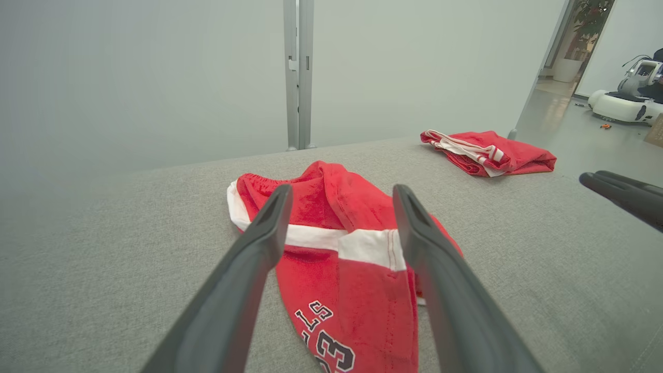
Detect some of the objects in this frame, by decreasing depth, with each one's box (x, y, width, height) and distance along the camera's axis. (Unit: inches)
1. folded red garment: [421, 130, 136, 47], 16.0 in
2. folded red garment: [227, 161, 192, 212], 6.9 in

